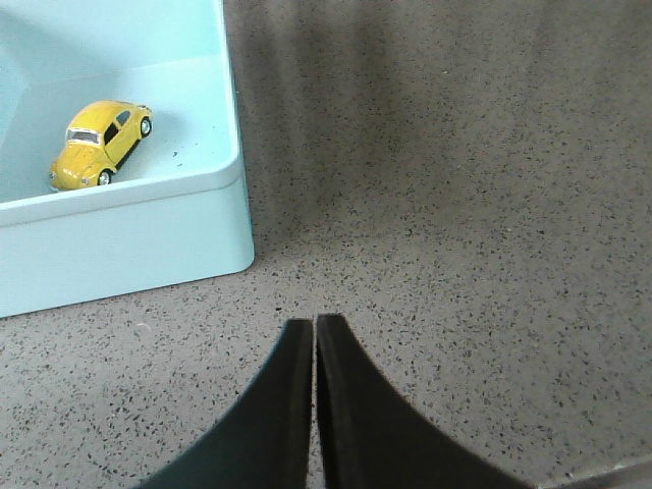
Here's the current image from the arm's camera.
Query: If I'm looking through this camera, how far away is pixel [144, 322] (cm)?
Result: It's 32.3 cm away.
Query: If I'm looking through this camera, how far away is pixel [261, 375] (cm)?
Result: It's 8.7 cm away.
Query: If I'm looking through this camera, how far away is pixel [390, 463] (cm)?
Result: It's 6.3 cm away.
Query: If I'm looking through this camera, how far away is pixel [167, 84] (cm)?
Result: It's 50.8 cm away.
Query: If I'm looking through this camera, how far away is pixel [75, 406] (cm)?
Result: It's 28.9 cm away.
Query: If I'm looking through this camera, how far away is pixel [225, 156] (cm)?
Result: It's 42.5 cm away.
